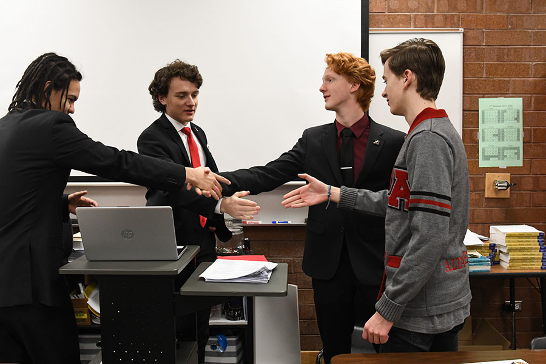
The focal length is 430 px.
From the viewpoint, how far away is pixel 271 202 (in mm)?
2902

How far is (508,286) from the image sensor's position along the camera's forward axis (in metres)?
2.98

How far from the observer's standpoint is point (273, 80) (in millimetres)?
2859

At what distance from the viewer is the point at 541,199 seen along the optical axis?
292cm

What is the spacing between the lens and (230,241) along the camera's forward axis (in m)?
2.90

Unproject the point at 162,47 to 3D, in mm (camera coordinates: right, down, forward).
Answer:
(-742, -910, 2869)

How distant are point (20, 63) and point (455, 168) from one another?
292cm

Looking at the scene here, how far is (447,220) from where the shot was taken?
120 centimetres

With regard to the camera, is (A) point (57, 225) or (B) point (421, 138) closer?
(B) point (421, 138)

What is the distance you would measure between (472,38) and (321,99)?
3.57 ft

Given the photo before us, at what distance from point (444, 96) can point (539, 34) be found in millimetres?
751

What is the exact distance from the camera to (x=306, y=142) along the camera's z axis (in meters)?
2.04

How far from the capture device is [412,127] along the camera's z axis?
52.9 inches

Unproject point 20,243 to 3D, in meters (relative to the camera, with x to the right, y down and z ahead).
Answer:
(-0.90, 0.22, 1.52)

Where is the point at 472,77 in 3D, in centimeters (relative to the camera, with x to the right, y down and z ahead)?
(135, -70, 287)

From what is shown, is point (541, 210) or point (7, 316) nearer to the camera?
point (7, 316)

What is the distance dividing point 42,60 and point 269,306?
178cm

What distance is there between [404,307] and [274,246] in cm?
173

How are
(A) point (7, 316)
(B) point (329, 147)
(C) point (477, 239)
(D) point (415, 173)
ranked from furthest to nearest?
1. (C) point (477, 239)
2. (B) point (329, 147)
3. (A) point (7, 316)
4. (D) point (415, 173)

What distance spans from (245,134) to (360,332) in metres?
1.48

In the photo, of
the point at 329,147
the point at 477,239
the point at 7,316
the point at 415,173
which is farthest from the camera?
the point at 477,239

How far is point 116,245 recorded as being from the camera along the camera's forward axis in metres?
1.42

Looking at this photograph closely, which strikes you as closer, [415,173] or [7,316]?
[415,173]
